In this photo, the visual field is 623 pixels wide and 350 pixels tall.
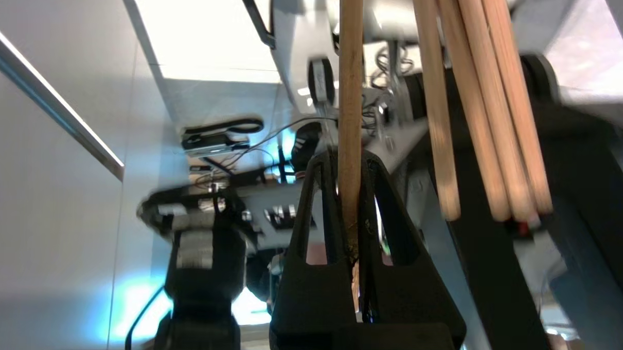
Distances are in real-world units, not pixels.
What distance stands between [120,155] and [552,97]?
0.701 m

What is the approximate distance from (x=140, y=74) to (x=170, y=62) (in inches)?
6.65

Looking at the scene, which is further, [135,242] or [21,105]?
[135,242]

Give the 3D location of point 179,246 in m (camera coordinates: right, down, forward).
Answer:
(-0.143, 0.077, 0.355)

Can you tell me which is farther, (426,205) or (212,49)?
(212,49)

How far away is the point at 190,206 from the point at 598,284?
37.5 cm

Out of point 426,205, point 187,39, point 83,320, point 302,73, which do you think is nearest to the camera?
point 426,205

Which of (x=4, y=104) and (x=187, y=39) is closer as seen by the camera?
(x=4, y=104)

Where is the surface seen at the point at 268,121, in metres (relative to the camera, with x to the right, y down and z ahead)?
(-0.181, -0.220, 1.370)

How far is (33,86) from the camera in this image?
377mm

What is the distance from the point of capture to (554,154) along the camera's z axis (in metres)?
0.288

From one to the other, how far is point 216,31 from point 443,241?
2.750 ft

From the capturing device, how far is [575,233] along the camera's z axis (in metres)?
0.269

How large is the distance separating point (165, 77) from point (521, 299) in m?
1.082

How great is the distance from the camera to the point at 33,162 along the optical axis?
1.218ft

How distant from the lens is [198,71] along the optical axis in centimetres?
103.0

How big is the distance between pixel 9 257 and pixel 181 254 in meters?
0.164

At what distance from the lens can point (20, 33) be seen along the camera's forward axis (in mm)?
357

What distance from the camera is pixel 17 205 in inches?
13.47

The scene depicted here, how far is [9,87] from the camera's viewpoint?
0.339 meters

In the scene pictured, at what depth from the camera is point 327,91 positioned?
34.9 cm

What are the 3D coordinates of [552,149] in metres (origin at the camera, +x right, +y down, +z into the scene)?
(0.213, -0.022, 0.291)

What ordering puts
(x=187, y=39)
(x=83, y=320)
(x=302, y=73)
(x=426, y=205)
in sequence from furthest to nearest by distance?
(x=187, y=39) → (x=302, y=73) → (x=83, y=320) → (x=426, y=205)
